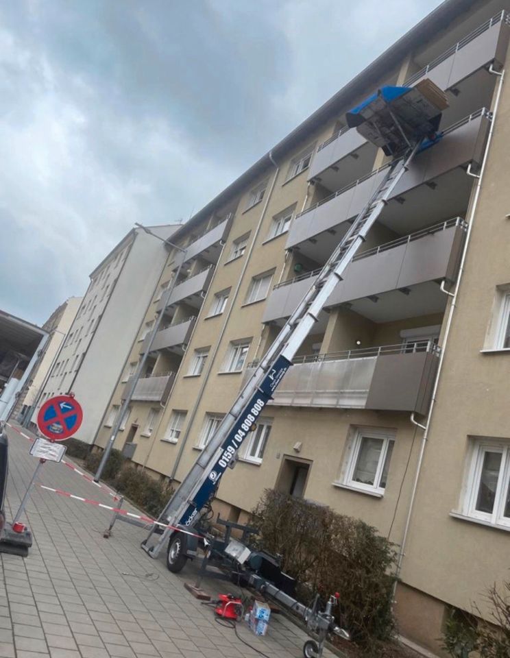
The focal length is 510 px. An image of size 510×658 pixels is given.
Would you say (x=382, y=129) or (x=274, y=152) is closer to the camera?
(x=382, y=129)

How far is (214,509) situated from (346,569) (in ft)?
26.9

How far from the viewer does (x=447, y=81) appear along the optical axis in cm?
1220

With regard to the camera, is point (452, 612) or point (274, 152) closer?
point (452, 612)

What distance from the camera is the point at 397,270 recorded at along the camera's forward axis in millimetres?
10977

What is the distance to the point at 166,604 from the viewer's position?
632 centimetres

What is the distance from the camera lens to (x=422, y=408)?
349 inches

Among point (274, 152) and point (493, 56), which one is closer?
point (493, 56)

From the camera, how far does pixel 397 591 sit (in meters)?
7.87

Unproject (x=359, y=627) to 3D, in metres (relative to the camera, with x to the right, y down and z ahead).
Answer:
(1.33, 3.79, 6.46)

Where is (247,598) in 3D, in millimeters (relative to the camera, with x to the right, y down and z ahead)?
(-114, 3903, 7371)

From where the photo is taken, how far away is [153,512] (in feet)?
45.1

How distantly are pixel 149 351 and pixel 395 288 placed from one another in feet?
58.7

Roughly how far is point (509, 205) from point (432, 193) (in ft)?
8.51

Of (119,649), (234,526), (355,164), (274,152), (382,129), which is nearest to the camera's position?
(119,649)

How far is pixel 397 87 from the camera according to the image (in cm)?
1110

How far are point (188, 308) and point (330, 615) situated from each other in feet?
71.6

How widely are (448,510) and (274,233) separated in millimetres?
13355

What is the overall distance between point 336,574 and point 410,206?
29.0 ft

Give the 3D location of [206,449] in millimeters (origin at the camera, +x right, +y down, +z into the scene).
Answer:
(-820, 2040, 8617)

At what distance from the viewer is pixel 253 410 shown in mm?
8633

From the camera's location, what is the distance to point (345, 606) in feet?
21.8

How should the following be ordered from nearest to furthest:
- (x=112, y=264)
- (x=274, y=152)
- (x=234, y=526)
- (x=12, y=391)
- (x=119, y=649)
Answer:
(x=119, y=649) → (x=234, y=526) → (x=12, y=391) → (x=274, y=152) → (x=112, y=264)
